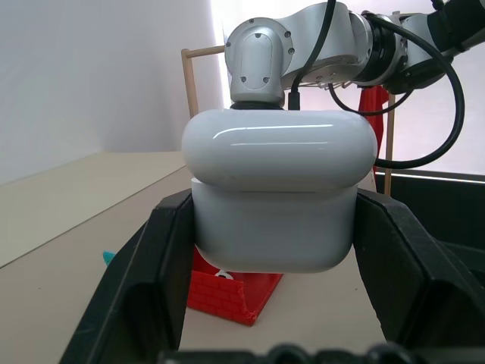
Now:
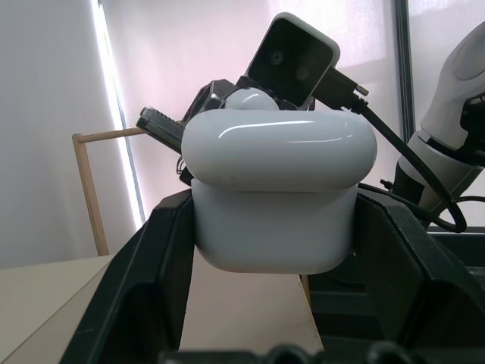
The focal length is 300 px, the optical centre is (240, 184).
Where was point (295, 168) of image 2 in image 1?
moved
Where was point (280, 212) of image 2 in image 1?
moved
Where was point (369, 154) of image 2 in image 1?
on the gripper
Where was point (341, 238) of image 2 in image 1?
on the gripper
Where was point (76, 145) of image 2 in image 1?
[184, 59]
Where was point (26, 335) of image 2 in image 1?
[143, 187]
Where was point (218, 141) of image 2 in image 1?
moved
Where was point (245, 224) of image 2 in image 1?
moved
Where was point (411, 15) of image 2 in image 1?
out of view
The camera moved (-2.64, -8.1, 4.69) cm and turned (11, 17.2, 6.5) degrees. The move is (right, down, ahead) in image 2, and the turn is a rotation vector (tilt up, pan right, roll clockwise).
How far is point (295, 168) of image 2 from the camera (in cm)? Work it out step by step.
Same point in image 1: it moved, so can't triangulate
Estimated depth ≈ 7.5 cm
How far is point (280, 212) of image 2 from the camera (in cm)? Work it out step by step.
Same point in image 1: it moved, so can't triangulate
Estimated depth ≈ 8.7 cm
